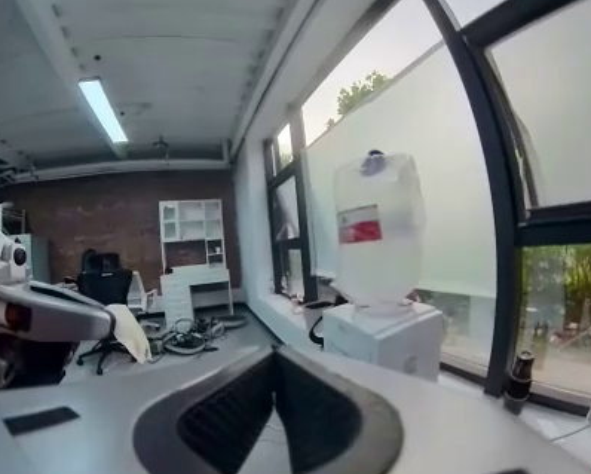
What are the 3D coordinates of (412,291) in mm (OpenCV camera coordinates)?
(369, 173, 664)

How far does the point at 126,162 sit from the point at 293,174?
273.9 cm

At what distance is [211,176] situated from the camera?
370.1cm

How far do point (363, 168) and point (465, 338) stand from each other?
39.50 inches

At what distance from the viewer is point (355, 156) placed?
157.6 cm

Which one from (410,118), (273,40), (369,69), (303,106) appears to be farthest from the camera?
(303,106)

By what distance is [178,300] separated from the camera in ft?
9.31

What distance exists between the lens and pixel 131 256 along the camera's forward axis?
121.70 inches

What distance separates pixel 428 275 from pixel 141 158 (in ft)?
13.65

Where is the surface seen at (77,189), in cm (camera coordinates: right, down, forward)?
(-363.1, -79.9, 275.7)

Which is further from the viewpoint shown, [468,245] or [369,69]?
[369,69]

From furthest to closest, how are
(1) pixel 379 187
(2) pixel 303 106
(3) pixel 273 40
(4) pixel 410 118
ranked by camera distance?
1. (2) pixel 303 106
2. (3) pixel 273 40
3. (4) pixel 410 118
4. (1) pixel 379 187

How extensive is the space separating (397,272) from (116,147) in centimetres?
387.2

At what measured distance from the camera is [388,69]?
1172mm

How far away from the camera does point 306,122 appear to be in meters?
2.20

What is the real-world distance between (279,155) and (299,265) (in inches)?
58.26

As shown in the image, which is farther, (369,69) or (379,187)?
(369,69)

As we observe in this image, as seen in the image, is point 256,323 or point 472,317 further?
point 256,323

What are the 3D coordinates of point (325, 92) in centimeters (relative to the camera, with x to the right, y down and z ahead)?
(29.1, -130.1, 182.3)

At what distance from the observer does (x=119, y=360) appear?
5.630 ft

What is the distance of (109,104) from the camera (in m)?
1.53

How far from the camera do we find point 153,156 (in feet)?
10.75

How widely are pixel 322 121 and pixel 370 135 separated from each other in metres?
0.68
